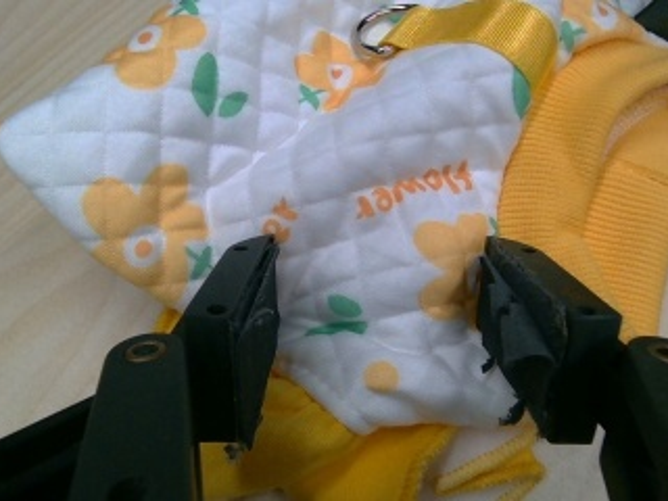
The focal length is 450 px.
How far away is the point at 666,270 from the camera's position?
102mm

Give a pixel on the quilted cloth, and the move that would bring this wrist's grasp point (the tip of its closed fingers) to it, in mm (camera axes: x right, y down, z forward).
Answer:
(360,157), offset (-6, -27, -18)

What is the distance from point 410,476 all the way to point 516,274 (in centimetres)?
4.5

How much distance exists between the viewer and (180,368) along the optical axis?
0.200ft

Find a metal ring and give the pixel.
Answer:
[374,32]

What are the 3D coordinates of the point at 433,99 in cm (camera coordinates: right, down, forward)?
(2.1, -3.2, 9.4)

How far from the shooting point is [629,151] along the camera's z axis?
10.5 cm

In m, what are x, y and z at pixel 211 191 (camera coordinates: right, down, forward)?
(-0.028, -0.013, 0.103)

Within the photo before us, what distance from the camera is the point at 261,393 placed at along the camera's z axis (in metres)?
0.082

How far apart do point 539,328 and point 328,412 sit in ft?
0.148

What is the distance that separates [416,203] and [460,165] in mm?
13

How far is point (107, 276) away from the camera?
133mm

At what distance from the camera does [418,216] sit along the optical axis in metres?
0.095

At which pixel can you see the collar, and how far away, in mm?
(621, 157), 104 mm

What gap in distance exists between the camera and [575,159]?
99mm

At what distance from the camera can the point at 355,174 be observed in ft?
0.313
